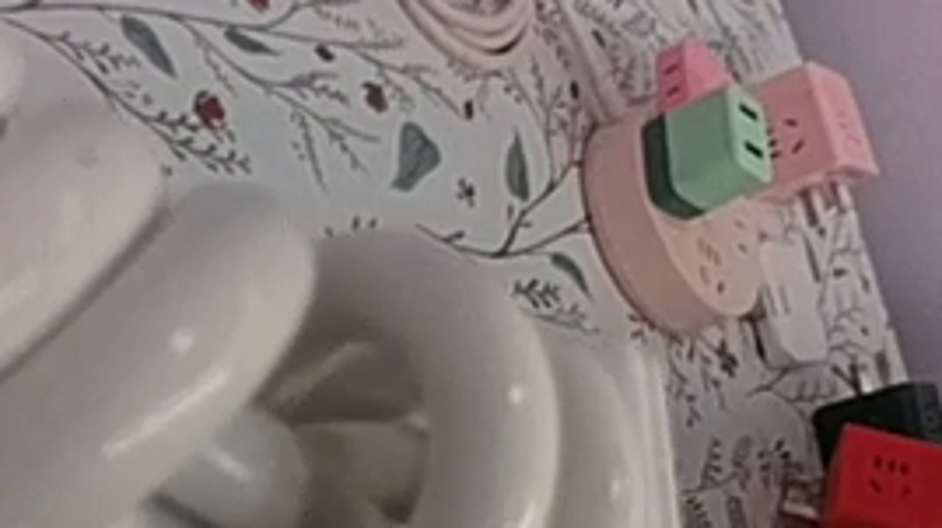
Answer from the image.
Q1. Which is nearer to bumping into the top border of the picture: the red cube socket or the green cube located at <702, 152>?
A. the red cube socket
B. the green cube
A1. B

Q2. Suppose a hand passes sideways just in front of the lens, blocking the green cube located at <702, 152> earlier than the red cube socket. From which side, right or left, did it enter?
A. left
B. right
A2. A

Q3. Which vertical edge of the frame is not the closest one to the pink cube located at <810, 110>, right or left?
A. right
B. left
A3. B

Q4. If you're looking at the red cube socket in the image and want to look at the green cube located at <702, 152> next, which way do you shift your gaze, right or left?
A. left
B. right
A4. A

